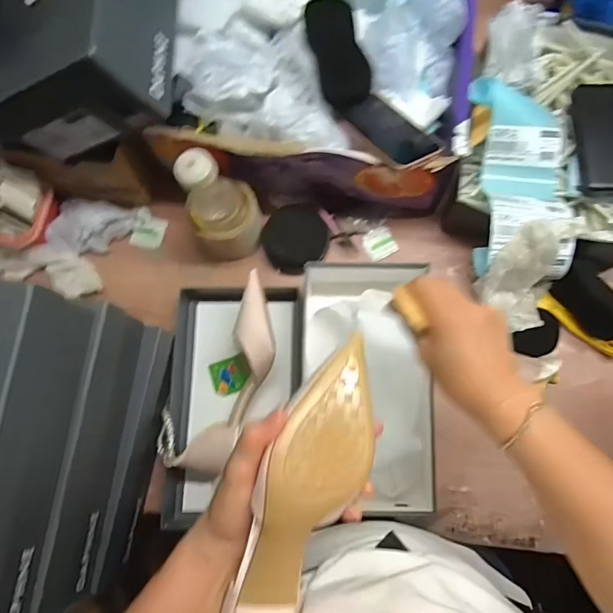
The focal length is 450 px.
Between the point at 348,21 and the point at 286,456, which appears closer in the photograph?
the point at 286,456

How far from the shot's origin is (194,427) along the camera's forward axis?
0.61 meters

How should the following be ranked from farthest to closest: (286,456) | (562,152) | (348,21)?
(562,152)
(348,21)
(286,456)

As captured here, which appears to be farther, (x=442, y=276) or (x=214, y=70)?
(x=442, y=276)

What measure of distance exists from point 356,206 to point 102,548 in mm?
523

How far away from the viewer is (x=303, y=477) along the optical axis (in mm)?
300

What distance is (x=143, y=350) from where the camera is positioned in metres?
0.55

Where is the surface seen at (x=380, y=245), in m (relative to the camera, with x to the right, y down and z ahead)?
(0.109, -0.088, 0.645)

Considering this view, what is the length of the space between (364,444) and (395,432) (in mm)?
168

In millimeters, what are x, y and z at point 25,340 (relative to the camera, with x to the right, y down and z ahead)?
(-215, 27, 370)

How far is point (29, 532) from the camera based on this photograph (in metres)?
0.39

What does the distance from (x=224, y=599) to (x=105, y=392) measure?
0.790 feet

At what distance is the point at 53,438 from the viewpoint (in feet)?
1.33

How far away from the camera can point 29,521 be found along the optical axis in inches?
15.18

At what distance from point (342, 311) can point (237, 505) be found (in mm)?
289

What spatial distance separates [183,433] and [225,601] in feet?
1.01

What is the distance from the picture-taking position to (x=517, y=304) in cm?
56.6

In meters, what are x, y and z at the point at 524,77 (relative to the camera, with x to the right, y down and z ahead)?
(0.296, -0.308, 0.588)

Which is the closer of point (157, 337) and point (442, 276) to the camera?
point (157, 337)

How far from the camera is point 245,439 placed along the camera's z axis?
1.008ft

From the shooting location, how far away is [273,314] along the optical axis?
2.035 feet

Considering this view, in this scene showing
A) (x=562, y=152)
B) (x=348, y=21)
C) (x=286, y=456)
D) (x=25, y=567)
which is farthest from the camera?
(x=562, y=152)

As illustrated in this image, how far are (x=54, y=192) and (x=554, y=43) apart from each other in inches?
29.13
